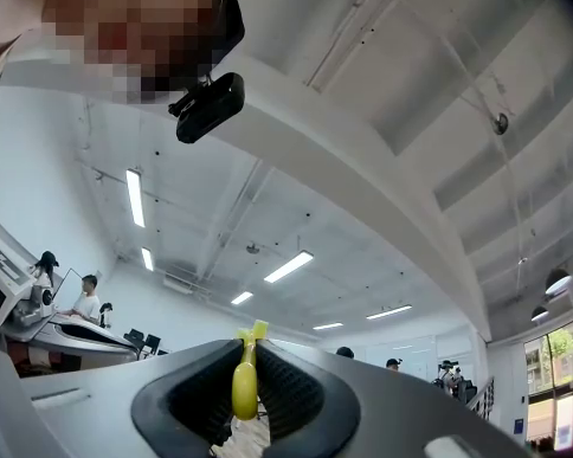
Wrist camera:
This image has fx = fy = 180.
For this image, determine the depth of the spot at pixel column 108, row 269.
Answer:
Its depth is about 390.6 centimeters.
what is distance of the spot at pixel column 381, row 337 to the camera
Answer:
465.1 centimeters or so.
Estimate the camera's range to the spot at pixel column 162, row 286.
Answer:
476.3 centimeters, roughly.
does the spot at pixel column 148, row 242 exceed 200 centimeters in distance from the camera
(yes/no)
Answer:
Yes.
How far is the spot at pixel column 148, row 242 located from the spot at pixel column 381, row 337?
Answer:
Best guess: 726.0 centimeters.
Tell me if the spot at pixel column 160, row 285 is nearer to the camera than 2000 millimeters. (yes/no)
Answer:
No.
